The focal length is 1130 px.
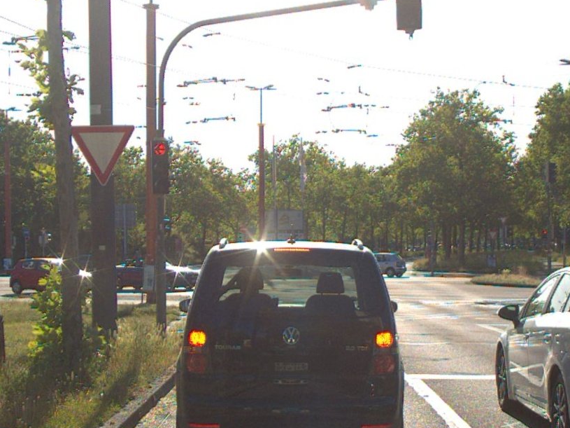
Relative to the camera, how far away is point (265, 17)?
17.8 metres

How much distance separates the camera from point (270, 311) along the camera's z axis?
9694 mm

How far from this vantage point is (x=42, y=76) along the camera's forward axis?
1233 cm

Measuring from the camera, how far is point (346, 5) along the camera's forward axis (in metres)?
17.6

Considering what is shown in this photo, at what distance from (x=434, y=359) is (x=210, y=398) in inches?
393

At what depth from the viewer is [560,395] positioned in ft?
30.6

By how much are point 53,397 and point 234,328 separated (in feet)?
9.45

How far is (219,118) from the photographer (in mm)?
33021

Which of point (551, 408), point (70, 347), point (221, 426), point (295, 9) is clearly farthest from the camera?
point (295, 9)

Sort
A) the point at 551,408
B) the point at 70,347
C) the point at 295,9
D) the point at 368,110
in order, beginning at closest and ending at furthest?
the point at 551,408
the point at 70,347
the point at 295,9
the point at 368,110

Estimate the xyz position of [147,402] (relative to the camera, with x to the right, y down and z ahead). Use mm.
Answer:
(-1333, 1750, 10969)

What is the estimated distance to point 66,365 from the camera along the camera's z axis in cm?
1178

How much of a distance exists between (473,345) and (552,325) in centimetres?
1063

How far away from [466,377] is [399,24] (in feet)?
17.5

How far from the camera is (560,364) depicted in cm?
927

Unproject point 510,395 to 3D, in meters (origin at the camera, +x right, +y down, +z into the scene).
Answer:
(2.32, 1.77, 11.51)

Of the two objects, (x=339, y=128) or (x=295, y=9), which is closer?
(x=295, y=9)

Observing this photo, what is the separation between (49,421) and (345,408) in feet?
8.57

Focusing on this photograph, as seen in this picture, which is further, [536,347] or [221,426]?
[536,347]

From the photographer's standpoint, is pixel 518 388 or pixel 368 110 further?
pixel 368 110

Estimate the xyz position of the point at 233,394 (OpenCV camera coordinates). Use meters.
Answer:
(-0.36, 1.21, 7.96)

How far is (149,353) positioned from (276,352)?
6.32 m

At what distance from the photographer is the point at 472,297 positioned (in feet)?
136
